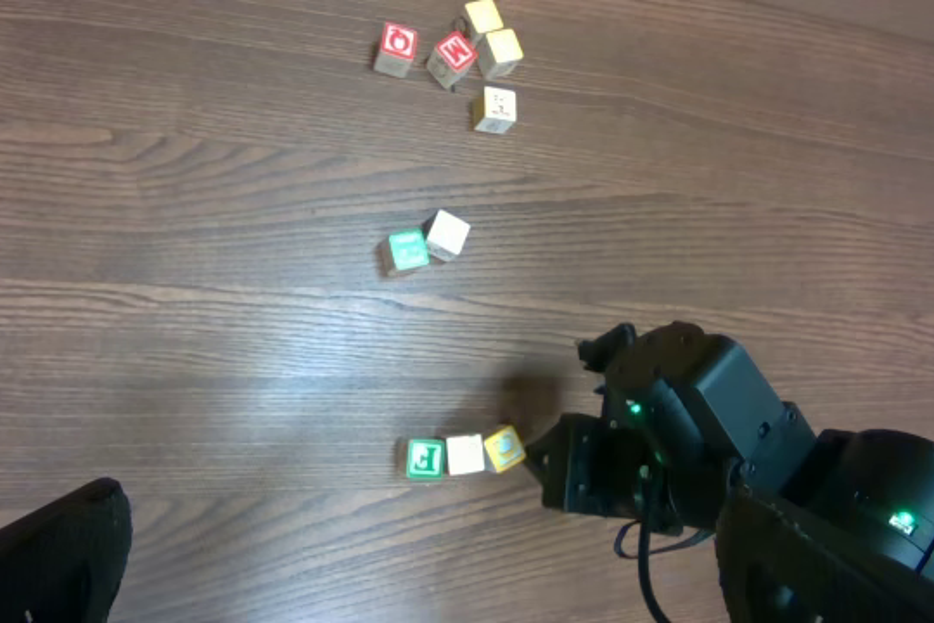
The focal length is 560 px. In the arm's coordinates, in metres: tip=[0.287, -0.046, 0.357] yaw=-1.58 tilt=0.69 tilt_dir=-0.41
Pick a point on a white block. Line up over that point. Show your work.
White block: at (464, 454)
Spot straight below the gripper: (269, 428)
Error right in the image ≈ 0.151 m
Error up in the image ≈ -0.020 m
Image right, in the arm's axes = (cos(yaw), sin(yaw)) = (cos(-1.58), sin(-1.58)) = (-0.009, -1.000)
Image up, in the arm's axes = (-sin(yaw), cos(yaw)) = (1.000, -0.009)
Move = error right * image right + error up * image up = 0.151 * (-0.009, -1.000) + (-0.020) * (1.000, -0.009) = (-0.021, -0.151) m
New position = tip + move = (0.287, -0.046) + (-0.021, -0.151) = (0.266, -0.197) m
Length of the move = sqrt((-0.021)^2 + (-0.151)^2) = 0.152 m
Already lined up (within 0.02 m)? 0.152 >= 0.02, so no
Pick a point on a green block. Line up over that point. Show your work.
Green block: at (424, 459)
Spot straight below the gripper: (269, 428)
Error right in the image ≈ 0.118 m
Error up in the image ≈ -0.023 m
Image right, in the arm's axes = (cos(yaw), sin(yaw)) = (cos(-1.58), sin(-1.58)) = (-0.009, -1.000)
Image up, in the arm's axes = (-sin(yaw), cos(yaw)) = (1.000, -0.009)
Move = error right * image right + error up * image up = 0.118 * (-0.009, -1.000) + (-0.023) * (1.000, -0.009) = (-0.024, -0.118) m
New position = tip + move = (0.287, -0.046) + (-0.024, -0.118) = (0.263, -0.164) m
Length of the move = sqrt((-0.024)^2 + (-0.118)^2) = 0.120 m
Already lined up (within 0.02 m)? 0.120 >= 0.02, so no
